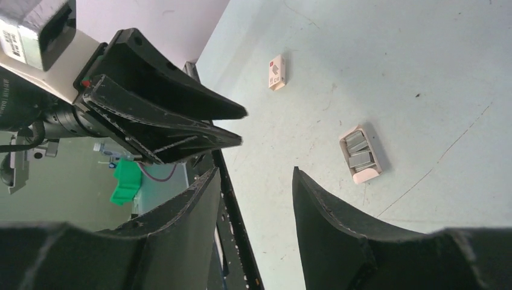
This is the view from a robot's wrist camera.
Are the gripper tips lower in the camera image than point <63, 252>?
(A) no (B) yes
(A)
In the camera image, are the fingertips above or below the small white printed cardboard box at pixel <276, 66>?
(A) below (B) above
(A)
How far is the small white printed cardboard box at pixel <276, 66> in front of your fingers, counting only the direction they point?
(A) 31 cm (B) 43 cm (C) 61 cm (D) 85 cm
(A)
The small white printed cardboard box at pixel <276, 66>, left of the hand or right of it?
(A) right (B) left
(A)
